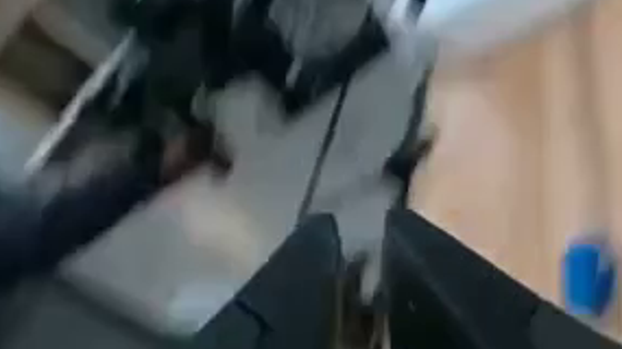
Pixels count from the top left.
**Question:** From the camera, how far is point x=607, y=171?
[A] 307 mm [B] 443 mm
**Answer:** [B]

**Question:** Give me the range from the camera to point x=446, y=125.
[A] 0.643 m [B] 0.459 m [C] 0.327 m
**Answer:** [A]

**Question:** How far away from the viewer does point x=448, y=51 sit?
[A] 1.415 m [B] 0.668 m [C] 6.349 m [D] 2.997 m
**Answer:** [B]

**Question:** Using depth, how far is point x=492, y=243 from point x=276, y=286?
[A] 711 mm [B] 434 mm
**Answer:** [B]

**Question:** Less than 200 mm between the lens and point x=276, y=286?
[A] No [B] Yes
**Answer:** [B]

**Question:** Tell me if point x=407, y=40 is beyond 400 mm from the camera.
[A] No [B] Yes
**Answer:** [B]

